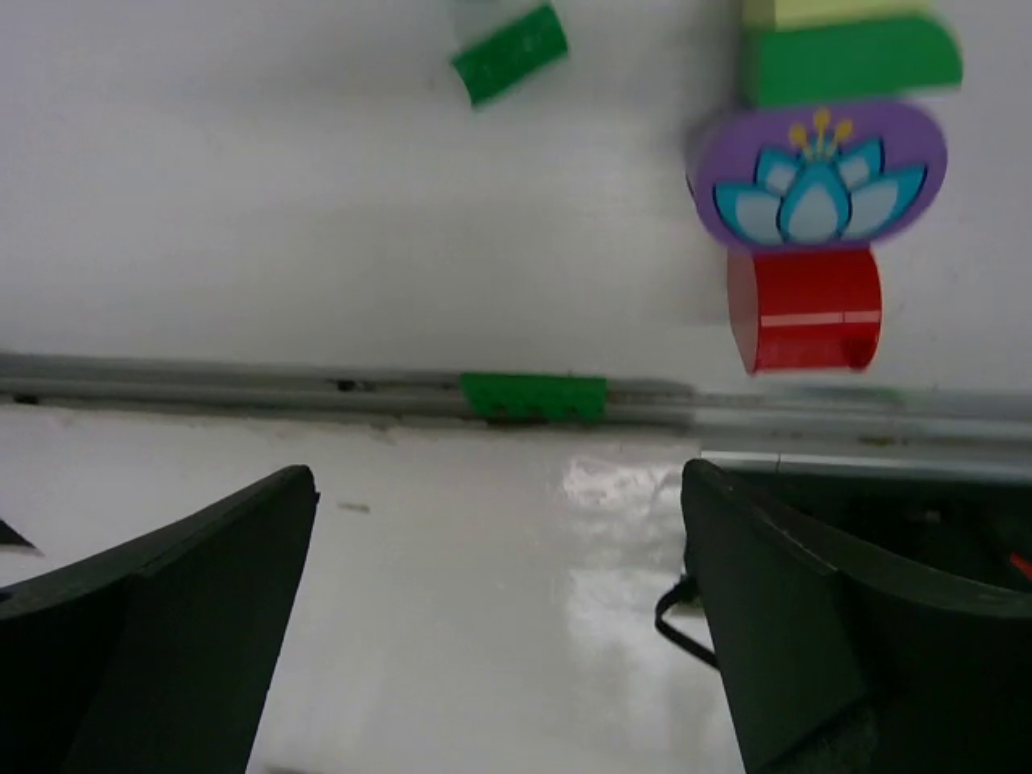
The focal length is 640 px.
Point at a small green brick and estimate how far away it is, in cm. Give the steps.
Location: (495, 63)
Endpoints: (465, 82), (560, 27)
Size in the image = sqrt((560 - 465)^2 + (82 - 27)^2) = 110 px
Actual size ≈ 3.2 cm
Distance = focal length * actual size / size in the image = 640 * 3.2 / 110 = 18.6 cm
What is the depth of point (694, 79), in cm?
19.4
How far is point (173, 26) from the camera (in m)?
0.202
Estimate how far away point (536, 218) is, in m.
0.228
